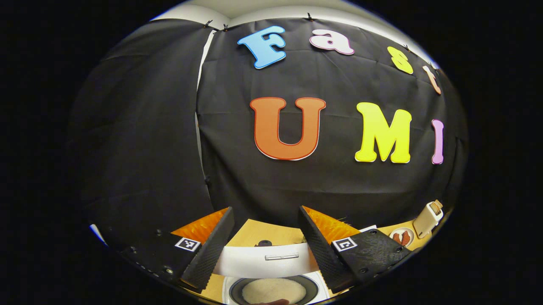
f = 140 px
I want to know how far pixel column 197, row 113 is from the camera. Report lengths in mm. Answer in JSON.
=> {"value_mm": 557}
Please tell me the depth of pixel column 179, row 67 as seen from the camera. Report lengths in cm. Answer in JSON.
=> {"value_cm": 38.4}
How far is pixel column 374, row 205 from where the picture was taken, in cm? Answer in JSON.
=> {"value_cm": 47.4}
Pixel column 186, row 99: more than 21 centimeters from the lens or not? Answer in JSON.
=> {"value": true}
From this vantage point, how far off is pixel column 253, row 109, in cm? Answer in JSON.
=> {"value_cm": 53.1}
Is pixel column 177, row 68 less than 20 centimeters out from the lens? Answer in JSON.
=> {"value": false}
